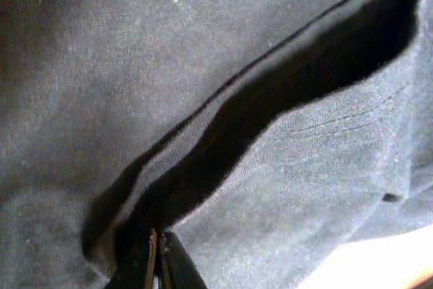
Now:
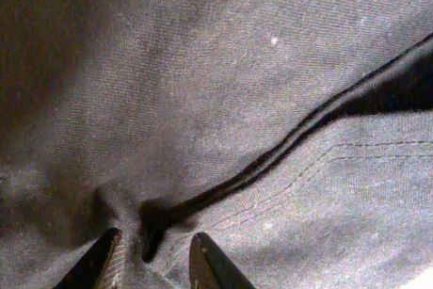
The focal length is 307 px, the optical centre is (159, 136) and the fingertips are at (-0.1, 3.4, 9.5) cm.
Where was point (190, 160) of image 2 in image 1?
[103, 131]
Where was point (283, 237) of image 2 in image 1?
[215, 214]
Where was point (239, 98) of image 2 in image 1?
[147, 60]
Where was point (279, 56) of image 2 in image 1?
[182, 17]
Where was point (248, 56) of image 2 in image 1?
[151, 13]
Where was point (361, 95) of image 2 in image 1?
[276, 64]
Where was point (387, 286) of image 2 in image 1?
[314, 259]
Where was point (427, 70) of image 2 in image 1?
[331, 43]
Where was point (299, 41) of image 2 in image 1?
[201, 1]
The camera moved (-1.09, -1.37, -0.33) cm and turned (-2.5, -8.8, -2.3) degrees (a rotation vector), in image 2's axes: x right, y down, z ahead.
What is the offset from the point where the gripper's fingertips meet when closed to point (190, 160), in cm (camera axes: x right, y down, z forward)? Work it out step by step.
In image 1: (103, 131)
Lens distortion: small
Corrected for the turn = (103, 131) rotated by (2.5, 8.8, 2.3) degrees = (151, 116)
Disparity in y = 116 - 160 = -44 px
Pixels from centre = 116 - 136 = -20 px
Depth = (focal length * move down - pixels from centre * move ahead) / disparity = (307 * (-1.37) - (-20) * (-0.33)) / (-44) = (-420.59 - 6.6) / (-44) = -427.19 / (-44) = 9.7 cm
Right of the camera = (x - centre x) * depth / focal length = (190 - 159) * 9.7 / 307 = 1.0 cm
Down from the camera = (y - centre y) * depth / focal length = (160 - 136) * 9.7 / 307 = 0.8 cm
From the fingertips = (right, down, depth) - fingertips = (1.0, 0.8, 9.7) - (-0.1, 3.4, 9.5) = (1.1, -2.6, 0.2) cm
Would closing now pinch that exact spot? no
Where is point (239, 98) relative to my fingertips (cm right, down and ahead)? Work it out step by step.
In image 1: (147, 60)
Lens distortion: small
Corrected for the turn = (147, 60) rotated by (2.5, 8.8, 2.3) degrees = (198, 46)
Disparity in y = 46 - 98 = -52 px
Pixels from centre = 46 - 136 = -90 px
Depth = (focal length * move down - pixels from centre * move ahead) / disparity = (307 * (-1.37) - (-90) * (-0.33)) / (-52) = (-420.59 - 29.7) / (-52) = -450.29 / (-52) = 8.7 cm
Right of the camera = (x - centre x) * depth / focal length = (239 - 159) * 8.7 / 307 = 2.3 cm
Down from the camera = (y - centre y) * depth / focal length = (98 - 136) * 8.7 / 307 = -1.1 cm
From the fingertips = (right, down, depth) - fingertips = (2.3, -1.1, 8.7) - (-0.1, 3.4, 9.5) = (2.4, -4.5, -0.8) cm
Would closing now pinch that exact spot? no
